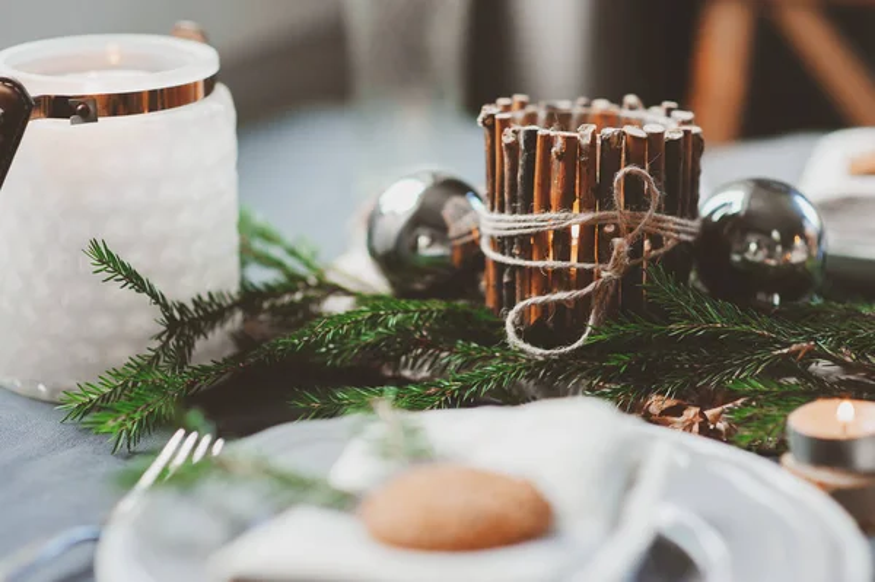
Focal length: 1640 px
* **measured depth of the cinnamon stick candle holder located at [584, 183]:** 697 millimeters
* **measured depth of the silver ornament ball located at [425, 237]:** 773 millimeters
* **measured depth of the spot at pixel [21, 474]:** 659 millimeters
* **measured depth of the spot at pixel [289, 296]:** 786 millimeters
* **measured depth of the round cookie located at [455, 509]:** 543 millimeters
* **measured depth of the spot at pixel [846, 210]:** 858 millimeters
